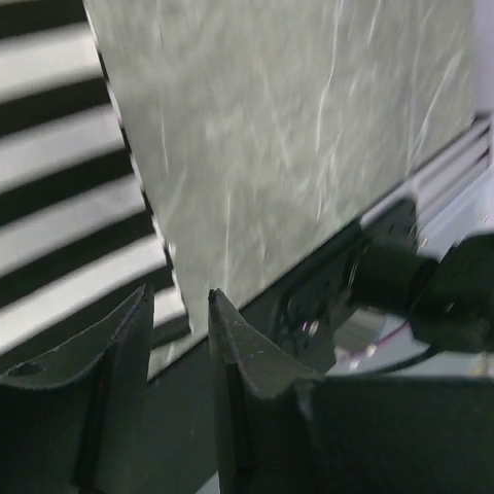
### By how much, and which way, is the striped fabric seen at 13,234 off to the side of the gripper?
Left 8.5 centimeters

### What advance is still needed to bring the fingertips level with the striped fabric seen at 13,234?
5.0 centimeters

